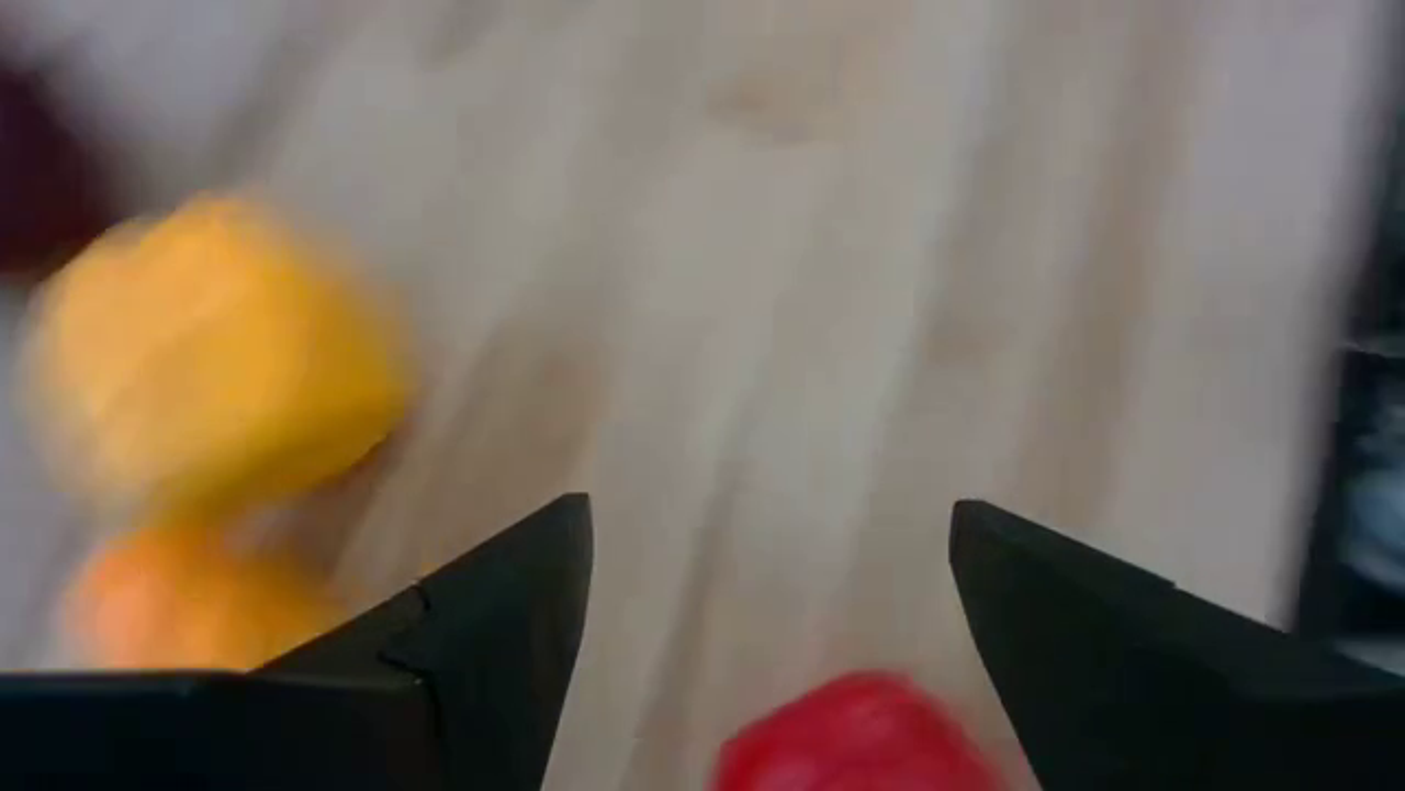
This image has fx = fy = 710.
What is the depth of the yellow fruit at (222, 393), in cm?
17.6
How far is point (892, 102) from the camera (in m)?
0.253
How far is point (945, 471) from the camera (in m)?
0.233
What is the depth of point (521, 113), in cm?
24.5
